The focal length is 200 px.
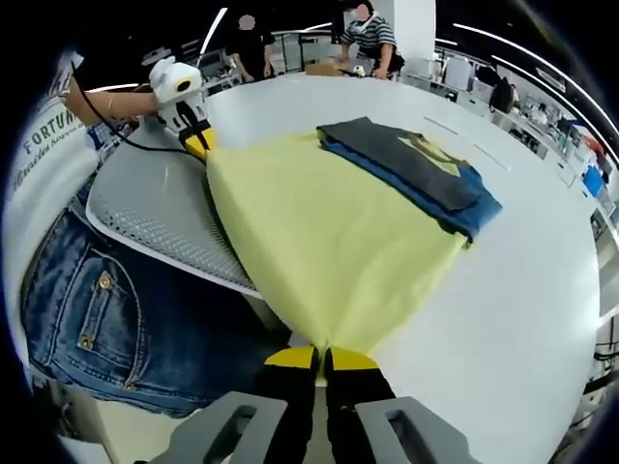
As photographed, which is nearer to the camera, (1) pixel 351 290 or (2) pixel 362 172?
(1) pixel 351 290

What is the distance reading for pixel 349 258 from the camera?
7.03 inches

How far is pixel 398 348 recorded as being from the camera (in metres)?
0.14

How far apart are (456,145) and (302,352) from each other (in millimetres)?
519

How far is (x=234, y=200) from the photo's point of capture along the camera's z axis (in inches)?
7.82

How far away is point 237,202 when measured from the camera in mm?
197

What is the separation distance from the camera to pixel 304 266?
0.543ft

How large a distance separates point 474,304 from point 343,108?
56.8 cm

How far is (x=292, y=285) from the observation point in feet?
0.49

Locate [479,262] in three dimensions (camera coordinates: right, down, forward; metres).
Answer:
(0.173, 0.013, 0.171)

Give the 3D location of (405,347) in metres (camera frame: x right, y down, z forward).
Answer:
(0.071, 0.078, 0.141)

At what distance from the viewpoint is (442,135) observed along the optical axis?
383 millimetres

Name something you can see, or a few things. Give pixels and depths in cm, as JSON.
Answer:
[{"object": "T-shirt", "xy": [329, 232], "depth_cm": 19.8}, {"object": "folded sleeves", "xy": [416, 169], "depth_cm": 26.5}, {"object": "table", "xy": [368, 97], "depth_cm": 57.5}]

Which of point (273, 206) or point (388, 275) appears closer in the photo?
point (388, 275)

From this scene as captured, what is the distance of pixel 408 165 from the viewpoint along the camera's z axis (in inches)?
10.64

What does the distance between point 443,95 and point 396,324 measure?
10.647 ft

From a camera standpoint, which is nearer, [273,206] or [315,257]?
[315,257]

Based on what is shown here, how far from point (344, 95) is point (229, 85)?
4.98 meters
